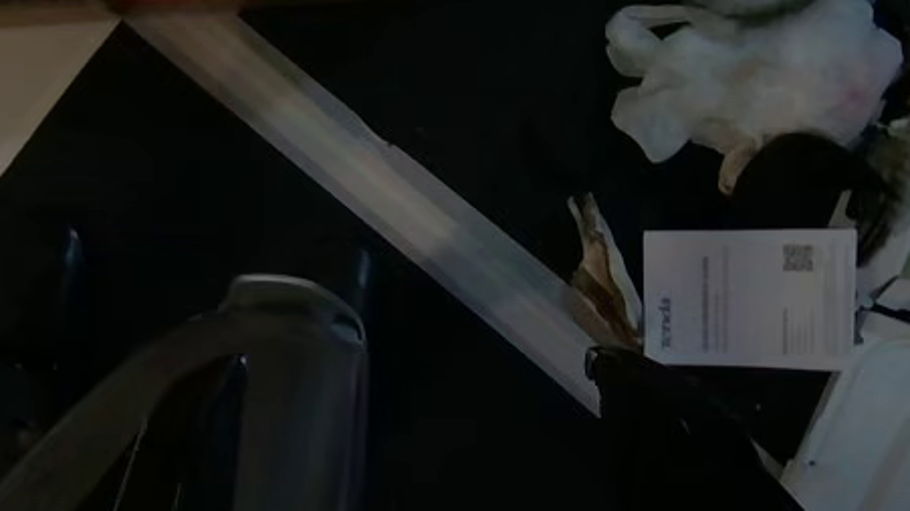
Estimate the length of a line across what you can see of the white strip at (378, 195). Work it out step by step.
True size ≈ 5.9 cm
Endpoints: (361, 217), (410, 158)
Size in the image = √((410 − 361)² + (217 − 158)²) = 77 px
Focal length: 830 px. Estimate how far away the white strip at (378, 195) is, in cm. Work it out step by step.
Distance = focal length × true size ÷ size in the image = 830 × 5.9 ÷ 77 = 63.6 cm
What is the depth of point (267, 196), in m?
0.654
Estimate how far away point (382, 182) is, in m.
0.645
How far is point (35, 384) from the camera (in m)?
0.657
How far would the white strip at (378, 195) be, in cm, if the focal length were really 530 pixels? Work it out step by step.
Distance = focal length × true size ÷ size in the image = 530 × 5.9 ÷ 77 = 40.6 cm
